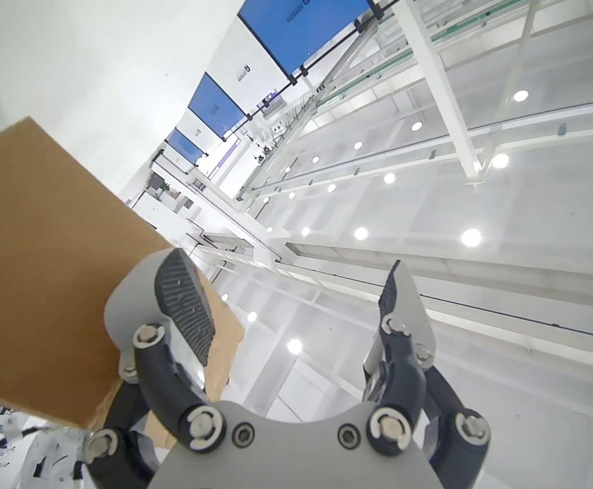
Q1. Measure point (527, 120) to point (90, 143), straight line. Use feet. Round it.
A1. 14 ft

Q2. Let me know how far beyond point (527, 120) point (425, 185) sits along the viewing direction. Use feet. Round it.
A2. 6 ft

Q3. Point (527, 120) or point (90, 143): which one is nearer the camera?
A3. Point (90, 143)

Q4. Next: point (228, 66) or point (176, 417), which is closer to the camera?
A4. Point (176, 417)

